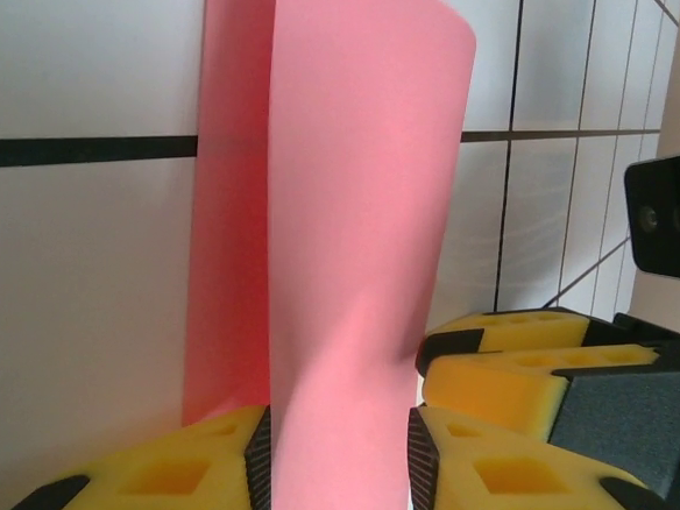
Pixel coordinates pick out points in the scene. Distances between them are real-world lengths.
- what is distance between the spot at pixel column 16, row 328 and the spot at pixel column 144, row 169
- 1.3in
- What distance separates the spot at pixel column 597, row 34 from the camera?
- 10.4in
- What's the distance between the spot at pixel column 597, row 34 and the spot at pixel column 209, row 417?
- 11.5in
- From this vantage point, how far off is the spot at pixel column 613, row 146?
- 13.2in
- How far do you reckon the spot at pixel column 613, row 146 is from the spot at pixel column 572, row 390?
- 11.3in
